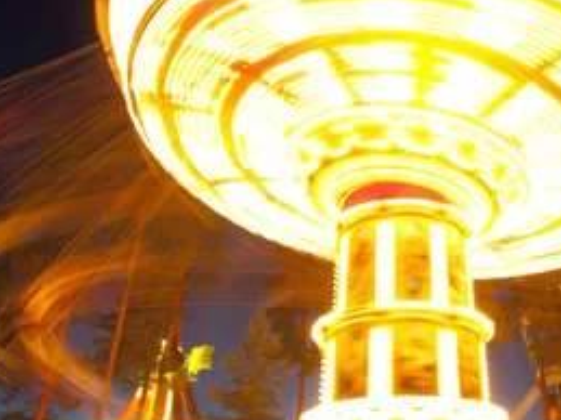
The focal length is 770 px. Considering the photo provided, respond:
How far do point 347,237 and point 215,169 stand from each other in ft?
8.54

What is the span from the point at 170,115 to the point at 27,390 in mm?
32281

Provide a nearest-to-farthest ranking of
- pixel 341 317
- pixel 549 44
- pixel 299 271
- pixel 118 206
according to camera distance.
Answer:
1. pixel 549 44
2. pixel 341 317
3. pixel 118 206
4. pixel 299 271

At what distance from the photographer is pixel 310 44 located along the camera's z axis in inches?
359

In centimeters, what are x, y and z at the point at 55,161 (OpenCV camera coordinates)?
(-427, -99, 1579)

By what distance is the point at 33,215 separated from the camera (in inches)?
679

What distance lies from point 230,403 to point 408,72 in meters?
23.5

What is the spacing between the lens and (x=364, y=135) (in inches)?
415

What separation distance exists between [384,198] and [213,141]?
105 inches

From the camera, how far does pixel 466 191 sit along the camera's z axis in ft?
35.4

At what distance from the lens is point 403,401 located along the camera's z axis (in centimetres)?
891

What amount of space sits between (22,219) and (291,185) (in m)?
7.55

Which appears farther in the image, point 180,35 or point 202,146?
point 202,146

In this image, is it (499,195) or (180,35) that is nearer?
(180,35)

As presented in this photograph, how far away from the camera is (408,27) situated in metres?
8.53

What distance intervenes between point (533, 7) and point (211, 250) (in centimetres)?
2707

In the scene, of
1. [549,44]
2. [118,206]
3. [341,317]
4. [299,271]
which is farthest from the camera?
[299,271]

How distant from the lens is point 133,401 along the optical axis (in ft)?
115

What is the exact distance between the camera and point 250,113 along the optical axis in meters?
10.6

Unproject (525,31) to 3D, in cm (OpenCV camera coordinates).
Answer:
(270, -198, 809)

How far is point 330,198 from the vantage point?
11.4 m

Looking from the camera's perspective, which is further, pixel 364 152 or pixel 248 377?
pixel 248 377

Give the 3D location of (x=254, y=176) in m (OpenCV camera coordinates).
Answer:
(-0.38, -0.54, 12.11)
